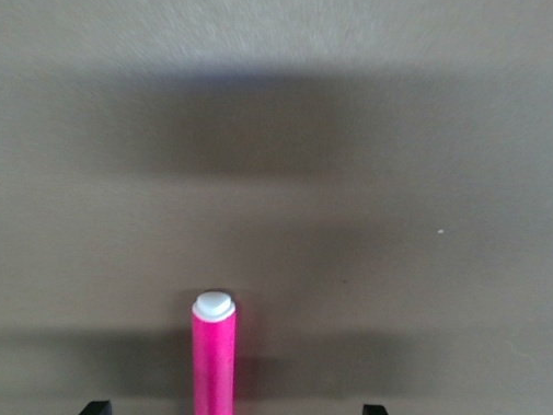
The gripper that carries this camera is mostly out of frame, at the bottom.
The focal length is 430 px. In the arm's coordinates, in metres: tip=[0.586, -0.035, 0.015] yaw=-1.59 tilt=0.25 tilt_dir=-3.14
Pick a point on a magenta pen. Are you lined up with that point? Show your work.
Magenta pen: pixel (212, 405)
Where the gripper would land: (242, 385)
Gap right in the image ≈ -0.012 m
Gap up in the image ≈ -0.001 m
Image right, in the arm's axes = (cos(yaw), sin(yaw)) = (cos(-1.59), sin(-1.59)) = (-0.019, -1.000)
Image up, in the arm's axes = (-sin(yaw), cos(yaw)) = (1.000, -0.019)
Move = gap right × image right + gap up × image up = -0.012 × (-0.019, -1.000) + (-0.001) × (1.000, -0.019) = (-0.001, 0.012) m
New position = tip + move = (0.586, -0.035) + (-0.001, 0.012) = (0.585, -0.023) m
Distance to move = √((-0.001)² + 0.012²) = 0.012 m
Lined up (within 0.02 m)? 0.012 < 0.02, so yes
